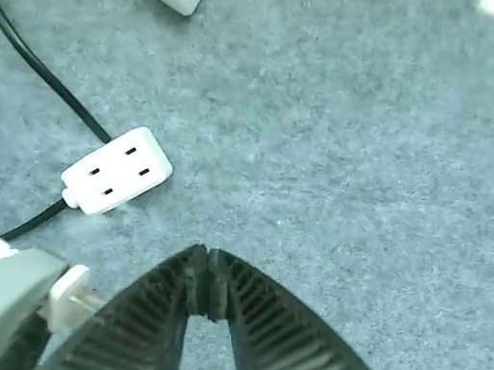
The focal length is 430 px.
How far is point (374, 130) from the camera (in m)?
0.23
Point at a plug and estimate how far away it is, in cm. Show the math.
Location: (129, 165)
Edge pixels: (64, 200), (161, 148)
Size in pixels = √((161 - 64)² + (200 - 148)²) = 110 px
True size ≈ 5.8 cm
Distance from the camera = focal length · true size / size in pixels = 430 · 5.8 / 110 = 22.7 cm
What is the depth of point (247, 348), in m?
0.09
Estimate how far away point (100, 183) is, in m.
0.22
